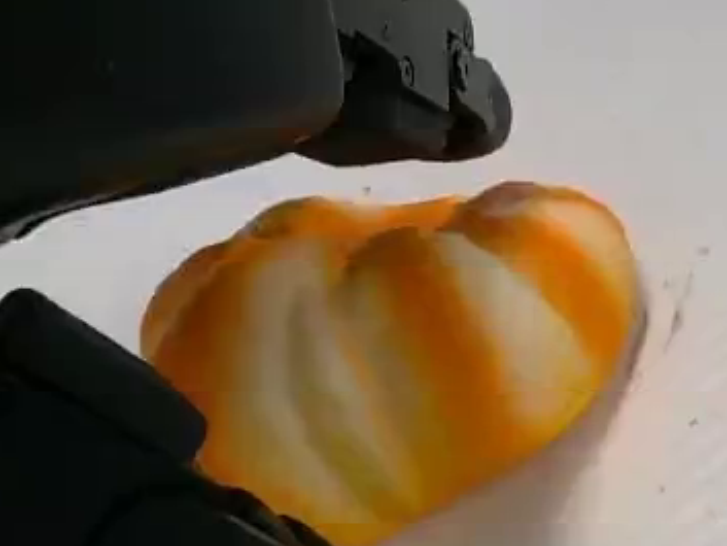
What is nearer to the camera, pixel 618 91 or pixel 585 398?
pixel 585 398

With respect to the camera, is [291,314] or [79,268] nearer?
[291,314]

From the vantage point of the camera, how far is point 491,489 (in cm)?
15.9

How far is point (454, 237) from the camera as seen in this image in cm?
14.9

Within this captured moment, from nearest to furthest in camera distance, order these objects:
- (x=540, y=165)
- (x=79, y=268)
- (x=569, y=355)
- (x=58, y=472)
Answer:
1. (x=58, y=472)
2. (x=569, y=355)
3. (x=540, y=165)
4. (x=79, y=268)

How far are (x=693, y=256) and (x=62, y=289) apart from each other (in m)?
0.225

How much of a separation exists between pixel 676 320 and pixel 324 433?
8.2 centimetres

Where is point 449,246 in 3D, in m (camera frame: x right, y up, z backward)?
(0.016, 0.005, -0.148)

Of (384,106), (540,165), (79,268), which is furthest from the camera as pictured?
(79,268)

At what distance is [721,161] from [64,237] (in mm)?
253

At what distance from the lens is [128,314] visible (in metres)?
0.274

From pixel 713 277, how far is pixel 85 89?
0.150 meters

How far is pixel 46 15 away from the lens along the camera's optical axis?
0.202 ft

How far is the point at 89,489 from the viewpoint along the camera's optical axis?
0.084 metres

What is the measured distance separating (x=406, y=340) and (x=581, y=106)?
5.40 inches

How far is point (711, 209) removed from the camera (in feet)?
0.632

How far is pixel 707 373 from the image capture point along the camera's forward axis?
0.159m

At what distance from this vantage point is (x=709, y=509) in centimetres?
13.7

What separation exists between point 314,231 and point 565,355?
5.4 cm

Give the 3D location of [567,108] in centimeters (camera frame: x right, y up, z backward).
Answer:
(6.2, 5.0, -25.1)

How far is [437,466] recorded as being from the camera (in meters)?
0.143

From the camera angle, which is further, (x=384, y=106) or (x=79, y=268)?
(x=79, y=268)

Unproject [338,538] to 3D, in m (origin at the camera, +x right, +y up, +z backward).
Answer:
(-0.005, -0.048, -0.145)
